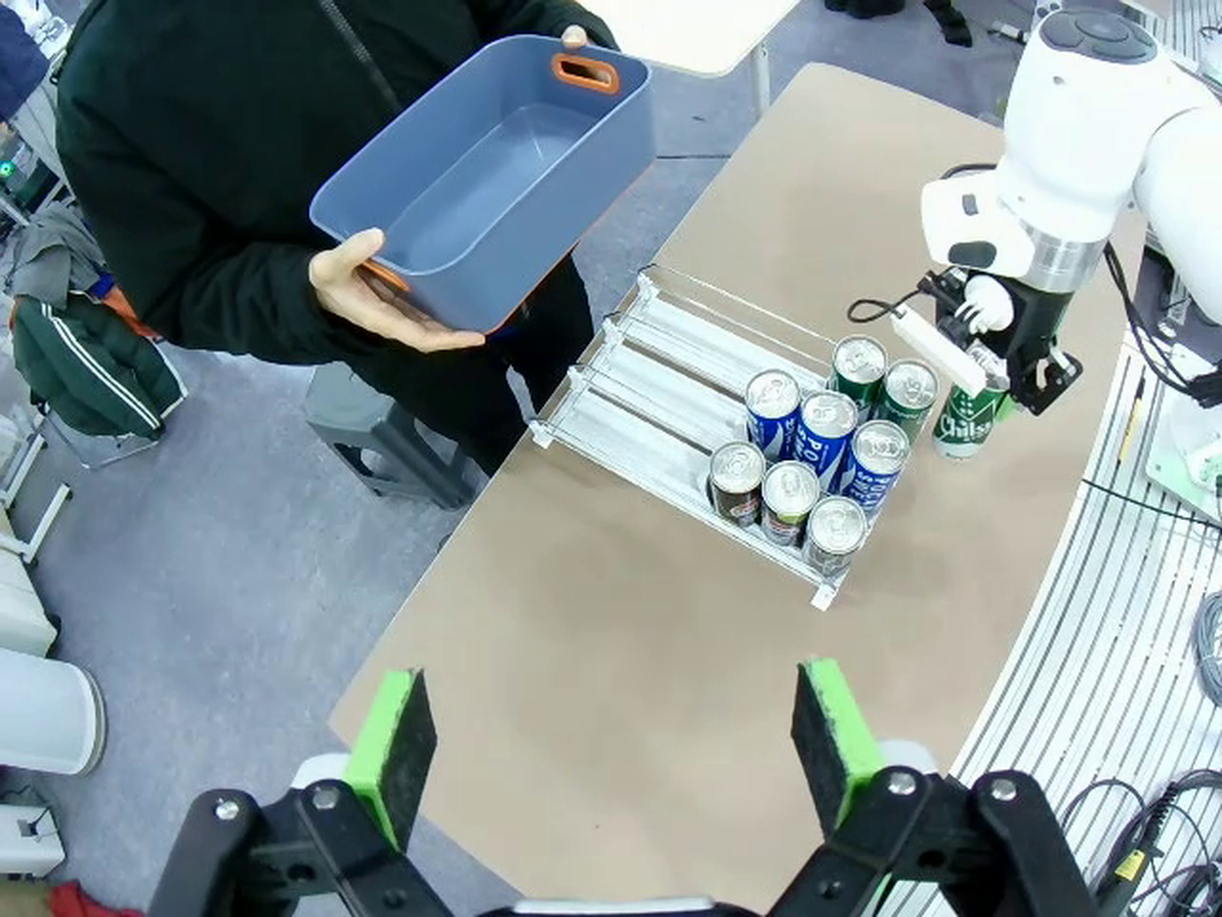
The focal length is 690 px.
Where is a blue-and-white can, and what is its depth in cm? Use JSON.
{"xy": [774, 396], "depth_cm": 60.9}
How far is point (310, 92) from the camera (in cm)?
51.0
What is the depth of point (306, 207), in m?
0.581
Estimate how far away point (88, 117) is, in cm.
41.2
